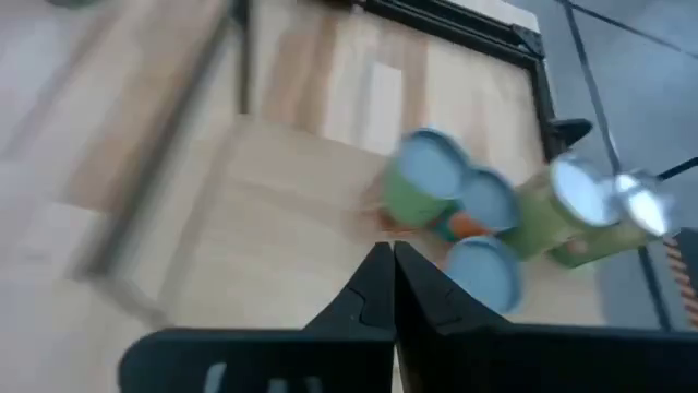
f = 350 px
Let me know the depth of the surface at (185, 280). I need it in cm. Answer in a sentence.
The surface at (185, 280) has a depth from the camera of 26.3 cm.

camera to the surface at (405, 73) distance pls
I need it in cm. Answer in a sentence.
From the lens, the surface at (405, 73) is about 50.1 cm away.

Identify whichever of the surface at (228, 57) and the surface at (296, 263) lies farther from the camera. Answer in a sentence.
In terms of distance to the camera, between the surface at (228, 57) and the surface at (296, 263) the larger belongs to the surface at (228, 57).

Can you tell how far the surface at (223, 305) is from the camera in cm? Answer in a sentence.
The surface at (223, 305) lies at roughly 26.3 cm from the camera.

